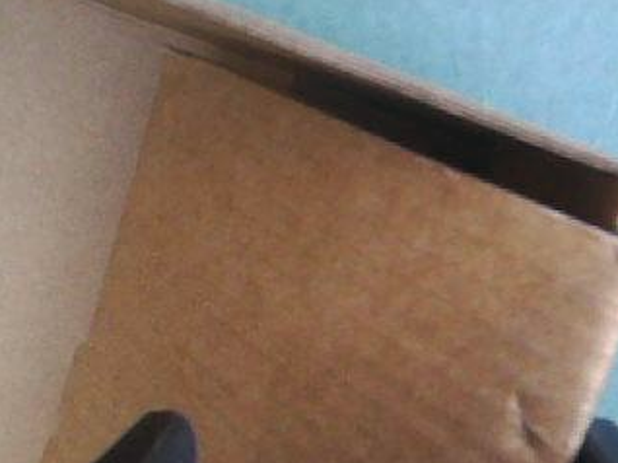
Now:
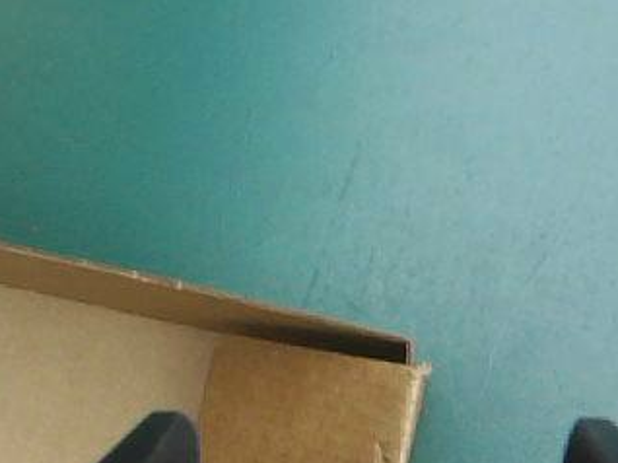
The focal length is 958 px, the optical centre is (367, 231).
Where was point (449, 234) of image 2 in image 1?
out of view
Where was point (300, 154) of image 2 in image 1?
out of view
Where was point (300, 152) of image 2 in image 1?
out of view
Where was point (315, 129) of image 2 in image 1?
out of view
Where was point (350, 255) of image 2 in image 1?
out of view
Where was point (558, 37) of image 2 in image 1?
out of view
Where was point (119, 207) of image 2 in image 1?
out of view
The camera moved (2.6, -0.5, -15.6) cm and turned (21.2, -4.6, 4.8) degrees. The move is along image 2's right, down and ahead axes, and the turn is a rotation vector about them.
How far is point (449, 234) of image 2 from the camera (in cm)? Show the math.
Same point in image 1: out of view, so can't triangulate
Estimated depth ~ 37.2 cm
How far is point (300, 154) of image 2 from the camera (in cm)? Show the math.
Same point in image 1: out of view, so can't triangulate
Estimated depth ~ 38.2 cm
